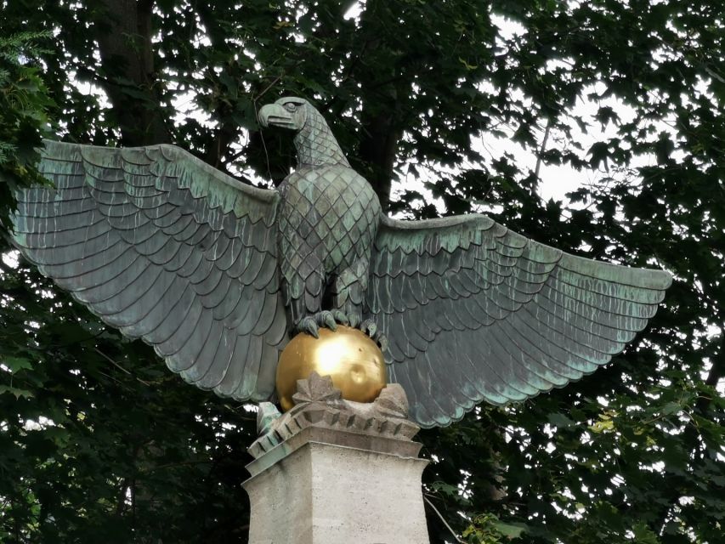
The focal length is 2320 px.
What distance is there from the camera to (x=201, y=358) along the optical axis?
1021 cm

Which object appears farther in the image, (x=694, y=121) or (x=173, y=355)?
(x=694, y=121)

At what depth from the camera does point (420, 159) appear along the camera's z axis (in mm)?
18734

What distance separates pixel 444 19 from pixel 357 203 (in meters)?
5.84

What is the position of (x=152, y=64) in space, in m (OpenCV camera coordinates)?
(-1.50, -1.49, 16.58)

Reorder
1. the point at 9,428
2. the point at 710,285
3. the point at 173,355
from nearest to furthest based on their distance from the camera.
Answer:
1. the point at 173,355
2. the point at 9,428
3. the point at 710,285

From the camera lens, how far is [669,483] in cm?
1562

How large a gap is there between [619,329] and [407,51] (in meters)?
5.68

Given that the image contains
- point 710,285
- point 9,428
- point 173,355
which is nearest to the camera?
point 173,355

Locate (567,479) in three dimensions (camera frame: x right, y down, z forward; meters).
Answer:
(1.33, 1.35, 15.06)

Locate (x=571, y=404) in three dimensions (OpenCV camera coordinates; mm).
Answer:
(1502, 949, 16656)

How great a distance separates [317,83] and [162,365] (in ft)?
7.15

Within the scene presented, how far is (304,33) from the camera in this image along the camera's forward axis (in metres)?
15.5

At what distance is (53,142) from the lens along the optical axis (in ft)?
32.8

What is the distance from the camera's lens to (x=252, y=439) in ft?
52.1

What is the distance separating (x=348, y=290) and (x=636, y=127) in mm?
8476

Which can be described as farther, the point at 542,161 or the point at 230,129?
the point at 542,161

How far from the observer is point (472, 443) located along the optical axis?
1633 cm

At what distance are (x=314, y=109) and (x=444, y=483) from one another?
441 cm

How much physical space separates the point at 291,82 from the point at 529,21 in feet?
8.72

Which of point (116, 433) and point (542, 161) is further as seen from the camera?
point (542, 161)

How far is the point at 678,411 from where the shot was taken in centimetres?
1409

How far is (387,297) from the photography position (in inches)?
435
